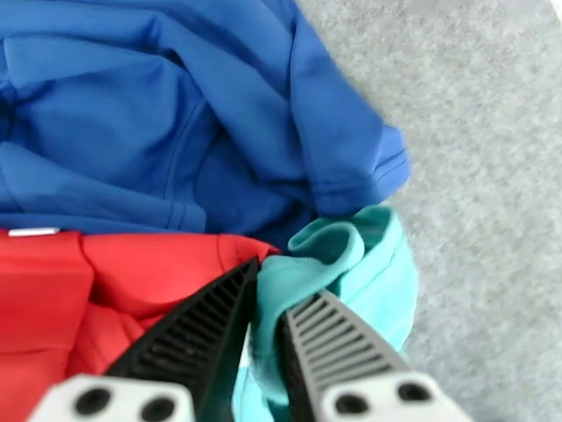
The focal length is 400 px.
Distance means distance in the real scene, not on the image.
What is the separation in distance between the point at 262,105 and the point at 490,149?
0.511 feet

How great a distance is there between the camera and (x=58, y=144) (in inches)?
6.45

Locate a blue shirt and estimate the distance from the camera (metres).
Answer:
(176, 114), 0.186 metres

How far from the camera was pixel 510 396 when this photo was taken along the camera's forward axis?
243 millimetres

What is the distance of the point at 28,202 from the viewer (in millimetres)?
151

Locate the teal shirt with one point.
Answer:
(369, 263)

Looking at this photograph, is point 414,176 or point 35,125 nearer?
point 35,125

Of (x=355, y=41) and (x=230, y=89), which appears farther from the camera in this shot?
(x=355, y=41)

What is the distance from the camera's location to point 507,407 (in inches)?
9.52

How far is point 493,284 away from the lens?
9.74 inches

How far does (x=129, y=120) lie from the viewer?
17.4 centimetres

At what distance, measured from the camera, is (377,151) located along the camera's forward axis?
19.2 centimetres

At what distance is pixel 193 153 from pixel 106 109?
43 millimetres

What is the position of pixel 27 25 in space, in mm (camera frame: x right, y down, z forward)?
(-107, -79, 167)

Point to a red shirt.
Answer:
[88, 298]

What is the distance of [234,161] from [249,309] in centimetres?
10.0

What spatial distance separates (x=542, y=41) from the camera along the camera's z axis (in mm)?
279

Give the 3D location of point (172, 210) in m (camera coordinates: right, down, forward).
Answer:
(-0.046, -0.001, 0.169)

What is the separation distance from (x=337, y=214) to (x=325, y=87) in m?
0.067

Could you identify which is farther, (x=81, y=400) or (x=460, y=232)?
(x=460, y=232)
